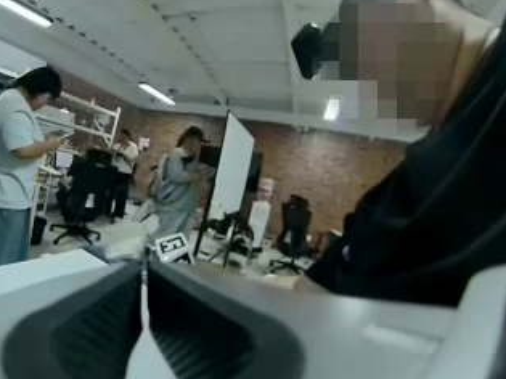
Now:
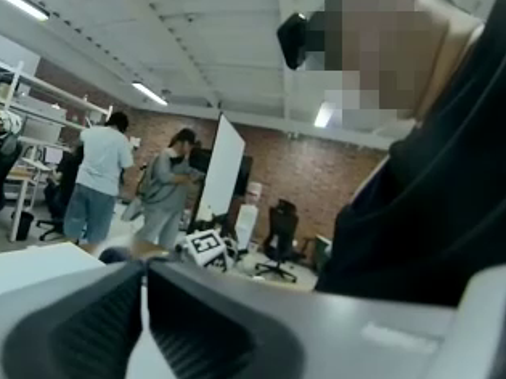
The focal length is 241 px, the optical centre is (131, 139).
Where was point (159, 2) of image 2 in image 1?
[161, 2]
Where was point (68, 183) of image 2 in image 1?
[79, 187]
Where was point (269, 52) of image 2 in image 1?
[274, 46]
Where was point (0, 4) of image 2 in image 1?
[4, 12]
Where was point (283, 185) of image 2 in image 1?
[295, 180]
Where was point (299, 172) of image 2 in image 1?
[311, 166]
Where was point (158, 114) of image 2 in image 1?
[166, 114]
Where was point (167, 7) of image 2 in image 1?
[170, 7]
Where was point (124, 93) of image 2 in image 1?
[131, 94]
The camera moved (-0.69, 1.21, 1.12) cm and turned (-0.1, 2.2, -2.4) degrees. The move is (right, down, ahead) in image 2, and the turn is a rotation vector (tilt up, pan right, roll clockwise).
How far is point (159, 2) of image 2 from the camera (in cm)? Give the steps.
Same point in image 1: (161, 2)
Lens distortion: too large to triangulate
Depth by eye ≈ 232.0 cm
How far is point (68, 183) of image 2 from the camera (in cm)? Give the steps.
Same point in image 1: (79, 187)
Lens distortion: small
With the camera's turn undone = (79, 187) rotated by (0.1, -2.2, 2.4) degrees = (67, 185)
Disparity in y = 185 - 183 = 2 px, too small to triangulate
Depth by eye ≈ 256.8 cm
